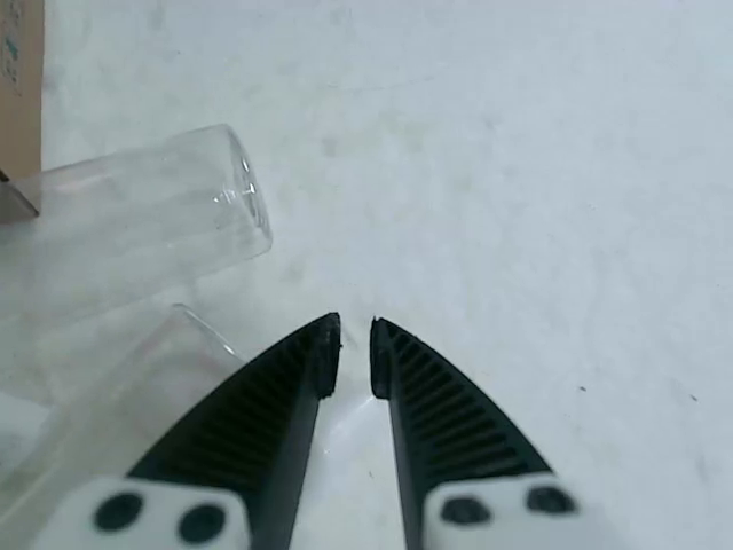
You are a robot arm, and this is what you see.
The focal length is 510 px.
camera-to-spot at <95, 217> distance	18.2 cm
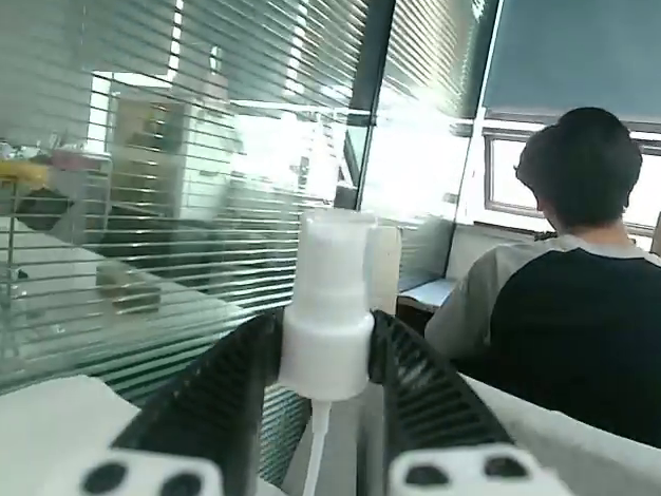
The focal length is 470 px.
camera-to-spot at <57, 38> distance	59.2 cm
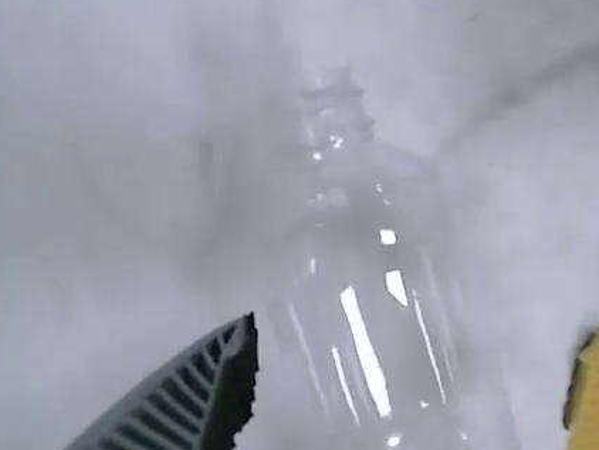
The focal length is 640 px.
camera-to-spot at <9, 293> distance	15.4 cm
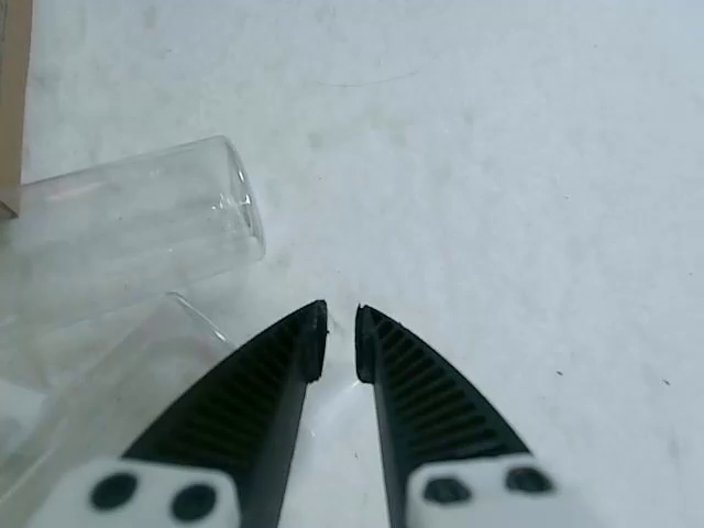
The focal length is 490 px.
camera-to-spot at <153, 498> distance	6.9 cm
